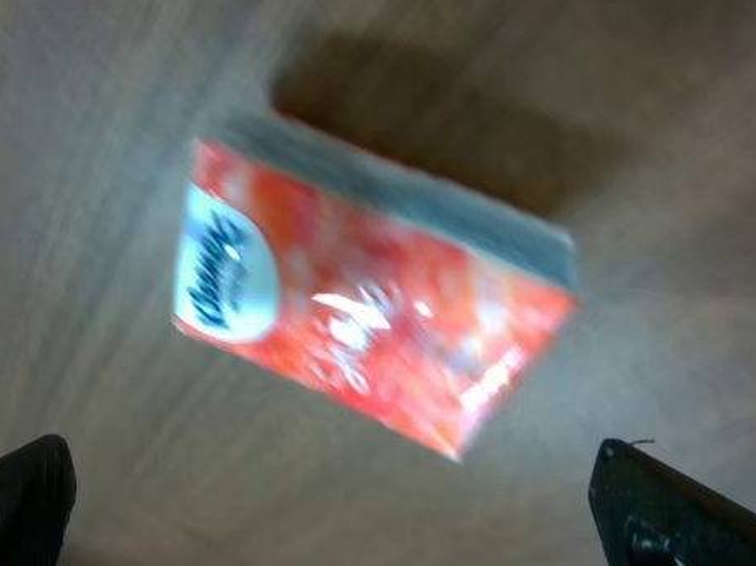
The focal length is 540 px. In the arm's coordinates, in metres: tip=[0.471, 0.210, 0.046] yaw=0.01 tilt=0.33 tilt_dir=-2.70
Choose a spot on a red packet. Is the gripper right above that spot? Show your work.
Red packet: at (368, 278)
Spot straight below the gripper: (363, 379)
Error right in the picture ≈ 0.000 m
Error up in the picture ≈ 0.025 m
Picture right, in the arm's axes = (cos(yaw), sin(yaw)) = (cos(0.01), sin(0.01)) = (1.000, 0.010)
Picture up, in the arm's axes = (-sin(yaw), cos(yaw)) = (-0.010, 1.000)
Move = error right × picture right + error up × picture up = 0.000 × (1.000, 0.010) + 0.025 × (-0.010, 1.000) = (0.000, 0.025) m
Goal = tip + move = (0.471, 0.210) + (0.000, 0.025) = (0.471, 0.235) m
Distance to move = √(0.000² + 0.025²) = 0.025 m
Lined up (within 0.02 m)? 0.025 ≥ 0.02, so no
